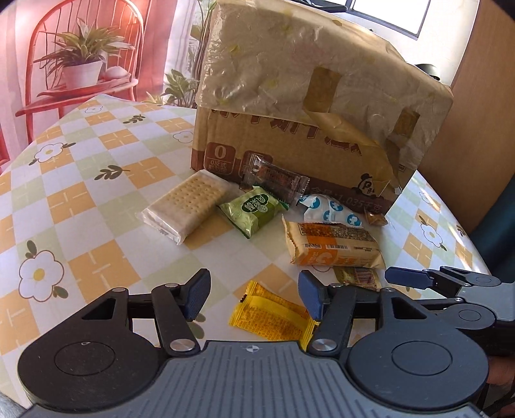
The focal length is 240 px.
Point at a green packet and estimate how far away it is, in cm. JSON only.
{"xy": [254, 208], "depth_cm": 25.3}
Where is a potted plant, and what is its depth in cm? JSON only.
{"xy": [81, 55], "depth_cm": 45.9}
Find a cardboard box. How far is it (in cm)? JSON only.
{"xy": [340, 170], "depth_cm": 27.6}
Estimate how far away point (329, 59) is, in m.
0.184
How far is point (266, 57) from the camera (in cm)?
19.1
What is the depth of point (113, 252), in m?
0.192
